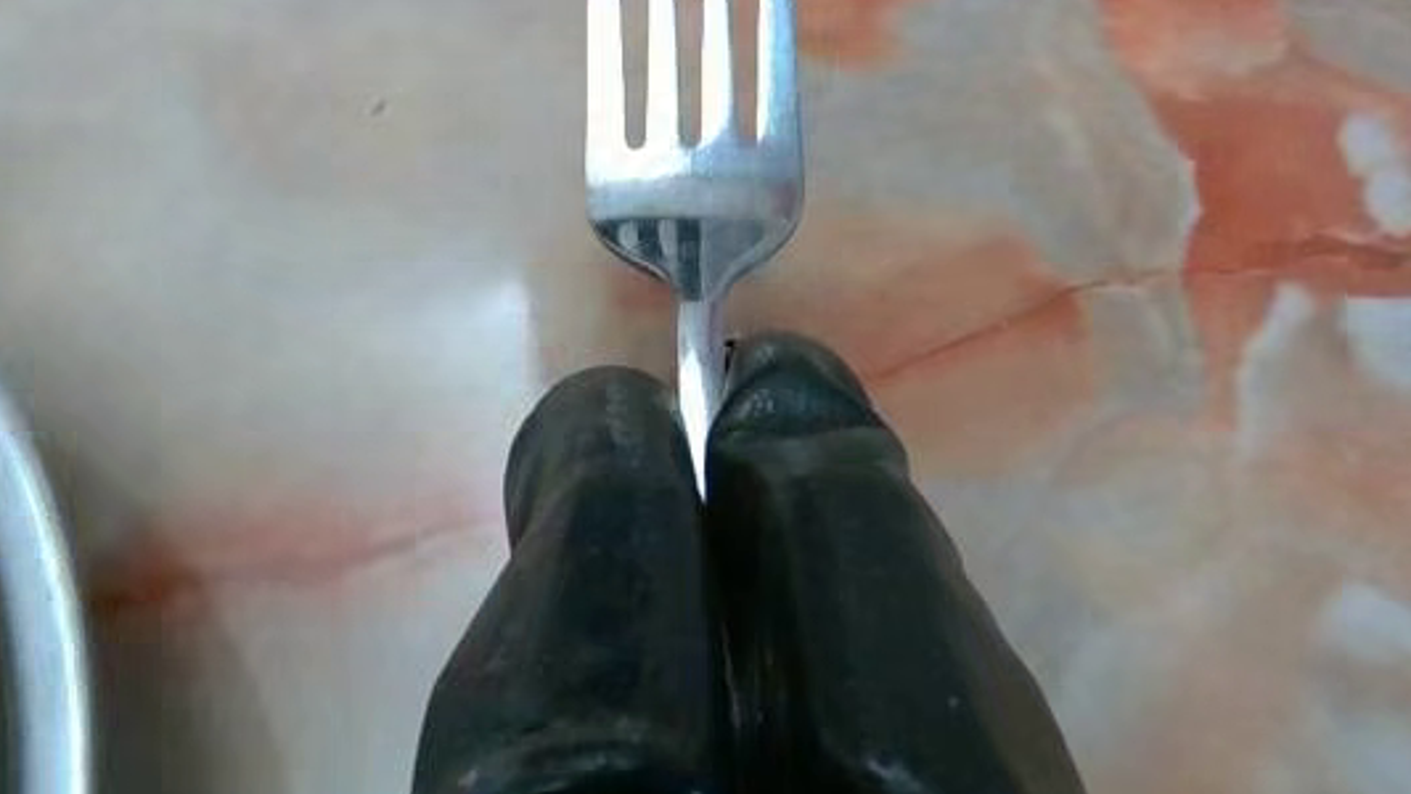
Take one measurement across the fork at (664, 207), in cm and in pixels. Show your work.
Actual size ≈ 2.5 cm
Endpoints: (589, 207), (800, 207)
Size in the image = 800 − 589 = 211 px
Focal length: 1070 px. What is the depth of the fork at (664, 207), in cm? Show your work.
Depth = focal length × actual size / size in the image = 1070 × 2.5 / 211 = 12.7 cm
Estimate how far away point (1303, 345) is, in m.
0.150
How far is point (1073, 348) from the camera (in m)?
0.147
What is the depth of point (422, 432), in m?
0.136
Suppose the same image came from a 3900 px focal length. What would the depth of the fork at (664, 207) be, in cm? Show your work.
Depth = focal length × actual size / size in the image = 3900 × 2.5 / 211 = 46.2 cm
